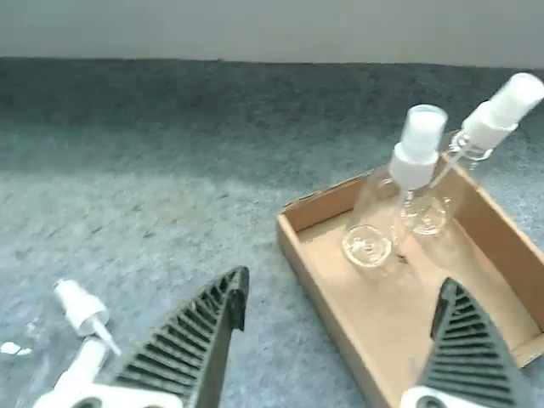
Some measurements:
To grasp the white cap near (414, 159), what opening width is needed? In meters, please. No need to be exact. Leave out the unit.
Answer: 0.02
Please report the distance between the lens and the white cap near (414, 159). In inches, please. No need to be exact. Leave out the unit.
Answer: 8
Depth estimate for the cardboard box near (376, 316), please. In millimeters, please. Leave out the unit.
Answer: 280
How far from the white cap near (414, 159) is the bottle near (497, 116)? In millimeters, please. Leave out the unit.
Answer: 55
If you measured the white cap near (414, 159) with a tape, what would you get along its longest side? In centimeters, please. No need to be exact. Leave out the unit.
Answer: 5
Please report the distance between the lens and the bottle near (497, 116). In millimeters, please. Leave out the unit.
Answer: 210
